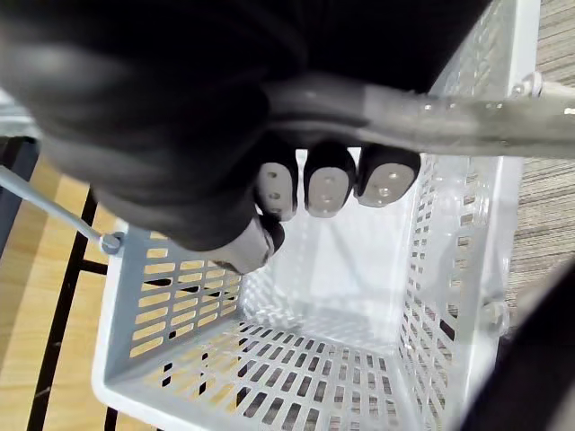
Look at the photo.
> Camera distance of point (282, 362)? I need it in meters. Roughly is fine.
approximately 0.26 m
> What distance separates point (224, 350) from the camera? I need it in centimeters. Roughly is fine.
approximately 27 cm
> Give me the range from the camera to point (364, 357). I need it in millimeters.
approximately 283 mm
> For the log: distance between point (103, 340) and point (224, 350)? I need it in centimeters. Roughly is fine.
approximately 11 cm
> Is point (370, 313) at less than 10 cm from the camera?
no
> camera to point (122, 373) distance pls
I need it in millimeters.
approximately 219 mm
